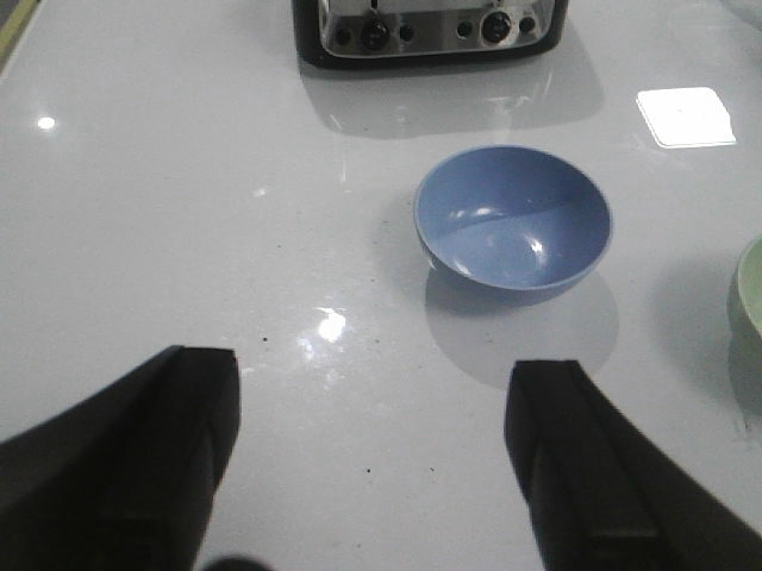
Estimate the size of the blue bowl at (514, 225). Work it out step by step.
Real size ≈ 13.2 cm
Edge pixels: (415, 199), (606, 244)
Apparent size = sqrt((606 - 415)^2 + (244 - 199)^2) = 196 px
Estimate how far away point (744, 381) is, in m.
0.38
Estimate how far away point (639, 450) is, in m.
0.09
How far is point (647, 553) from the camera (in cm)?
7.0
